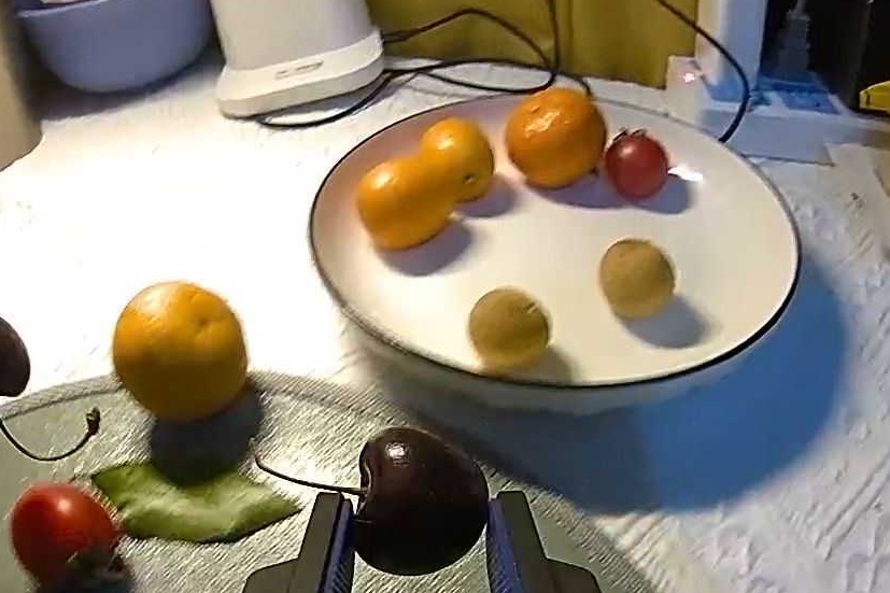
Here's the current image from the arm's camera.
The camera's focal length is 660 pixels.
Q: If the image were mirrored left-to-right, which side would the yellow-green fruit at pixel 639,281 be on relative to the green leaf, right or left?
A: left
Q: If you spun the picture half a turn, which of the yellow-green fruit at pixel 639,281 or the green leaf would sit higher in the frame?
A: the green leaf
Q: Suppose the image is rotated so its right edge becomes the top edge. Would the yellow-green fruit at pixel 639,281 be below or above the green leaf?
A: above
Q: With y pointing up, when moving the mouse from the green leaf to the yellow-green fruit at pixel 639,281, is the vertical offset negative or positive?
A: positive
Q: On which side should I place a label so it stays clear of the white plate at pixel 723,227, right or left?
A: left
